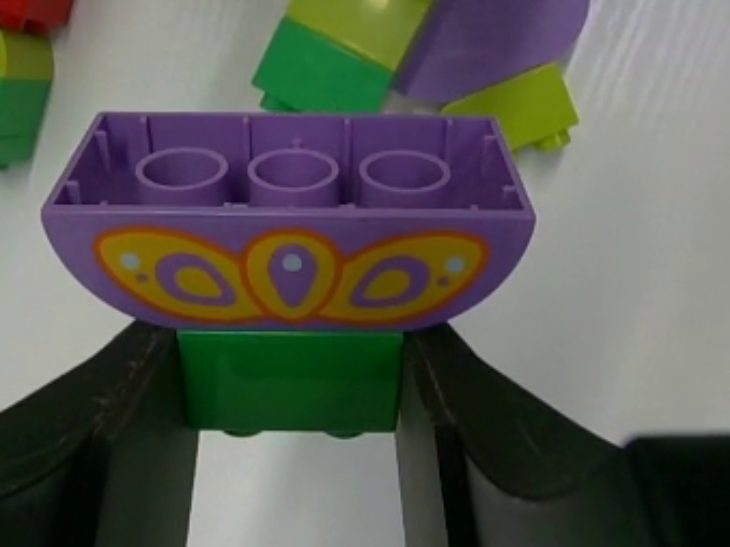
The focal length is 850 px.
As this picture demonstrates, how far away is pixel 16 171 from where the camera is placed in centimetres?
28.5

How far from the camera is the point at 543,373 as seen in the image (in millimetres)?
281

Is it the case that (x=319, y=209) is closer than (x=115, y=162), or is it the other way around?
(x=319, y=209)

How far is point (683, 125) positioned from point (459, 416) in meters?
0.201

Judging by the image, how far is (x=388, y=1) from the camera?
0.203 metres

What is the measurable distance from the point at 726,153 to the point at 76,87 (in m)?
0.211

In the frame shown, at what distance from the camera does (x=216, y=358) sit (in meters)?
0.122

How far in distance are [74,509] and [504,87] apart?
18.8 cm

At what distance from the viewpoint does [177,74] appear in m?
0.273

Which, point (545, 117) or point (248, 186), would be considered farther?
point (545, 117)

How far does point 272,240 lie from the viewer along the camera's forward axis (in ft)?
0.353

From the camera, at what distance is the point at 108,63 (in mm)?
274

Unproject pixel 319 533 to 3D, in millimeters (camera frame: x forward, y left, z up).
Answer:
(301, 16, -90)

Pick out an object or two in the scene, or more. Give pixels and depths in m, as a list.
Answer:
- green brick [285,375]: 0.124 m

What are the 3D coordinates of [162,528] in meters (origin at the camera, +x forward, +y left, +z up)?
(0.109, 0.026, -0.032)

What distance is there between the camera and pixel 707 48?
0.837 ft

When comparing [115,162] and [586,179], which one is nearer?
[115,162]
